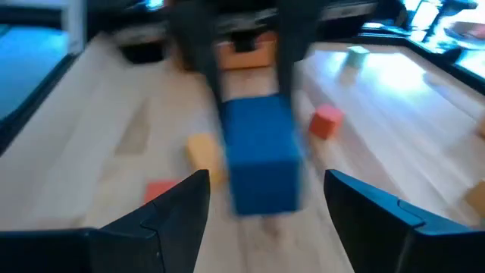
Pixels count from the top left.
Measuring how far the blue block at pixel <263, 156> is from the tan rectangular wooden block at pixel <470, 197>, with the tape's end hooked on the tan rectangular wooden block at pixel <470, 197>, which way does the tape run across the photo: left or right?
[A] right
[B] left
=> [B]
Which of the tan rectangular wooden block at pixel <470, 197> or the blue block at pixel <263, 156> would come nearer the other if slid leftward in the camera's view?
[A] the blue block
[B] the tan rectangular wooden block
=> [B]
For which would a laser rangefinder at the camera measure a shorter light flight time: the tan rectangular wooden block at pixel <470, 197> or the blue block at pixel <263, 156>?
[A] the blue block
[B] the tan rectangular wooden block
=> [A]
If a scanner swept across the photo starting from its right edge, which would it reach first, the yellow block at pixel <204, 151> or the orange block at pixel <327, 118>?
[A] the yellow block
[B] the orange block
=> [B]
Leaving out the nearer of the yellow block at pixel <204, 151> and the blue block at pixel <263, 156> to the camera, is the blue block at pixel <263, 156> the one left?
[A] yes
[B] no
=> [B]
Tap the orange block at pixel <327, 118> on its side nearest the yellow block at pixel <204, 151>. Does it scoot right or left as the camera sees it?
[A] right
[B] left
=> [A]
